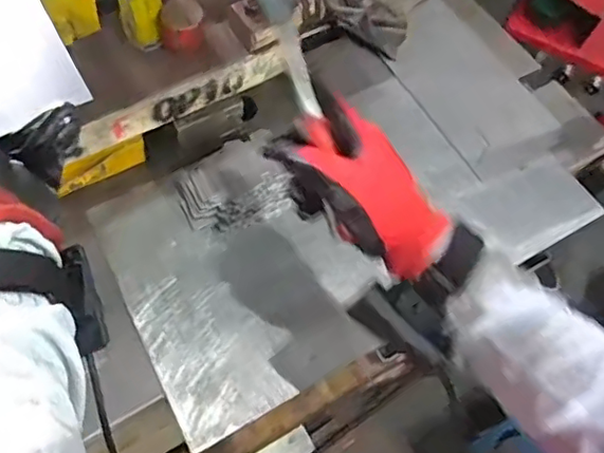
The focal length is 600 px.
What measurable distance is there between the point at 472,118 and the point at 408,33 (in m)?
0.138

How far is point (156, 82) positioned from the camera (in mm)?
543

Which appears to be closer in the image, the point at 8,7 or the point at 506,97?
the point at 8,7

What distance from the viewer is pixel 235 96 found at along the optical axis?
609 millimetres

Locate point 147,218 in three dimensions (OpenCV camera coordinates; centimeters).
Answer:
(-16.4, -0.9, 63.3)

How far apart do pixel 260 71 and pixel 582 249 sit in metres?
1.637

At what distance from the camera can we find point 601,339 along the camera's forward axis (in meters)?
0.422

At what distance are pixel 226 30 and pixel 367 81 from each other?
23.2 centimetres

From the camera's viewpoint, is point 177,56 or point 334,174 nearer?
point 334,174

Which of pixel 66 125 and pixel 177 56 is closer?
pixel 66 125

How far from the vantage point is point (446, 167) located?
0.710 meters

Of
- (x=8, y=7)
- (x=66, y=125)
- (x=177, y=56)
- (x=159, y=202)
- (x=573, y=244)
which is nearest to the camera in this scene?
(x=66, y=125)

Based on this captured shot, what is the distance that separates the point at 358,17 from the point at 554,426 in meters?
0.513

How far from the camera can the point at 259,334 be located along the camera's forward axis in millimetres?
593

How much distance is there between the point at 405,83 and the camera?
75.2cm

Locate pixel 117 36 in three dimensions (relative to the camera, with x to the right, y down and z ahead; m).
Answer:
(-0.178, -0.184, 0.554)

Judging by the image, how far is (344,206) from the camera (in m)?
0.412

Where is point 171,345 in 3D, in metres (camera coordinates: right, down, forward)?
(-0.123, 0.111, 0.578)

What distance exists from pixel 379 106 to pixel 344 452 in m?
0.878

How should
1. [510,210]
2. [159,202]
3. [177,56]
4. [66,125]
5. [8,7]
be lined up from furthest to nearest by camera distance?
1. [510,210]
2. [159,202]
3. [177,56]
4. [8,7]
5. [66,125]

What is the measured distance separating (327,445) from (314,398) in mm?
120

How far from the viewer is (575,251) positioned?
1.986 metres

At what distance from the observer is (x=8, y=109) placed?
41.8 cm
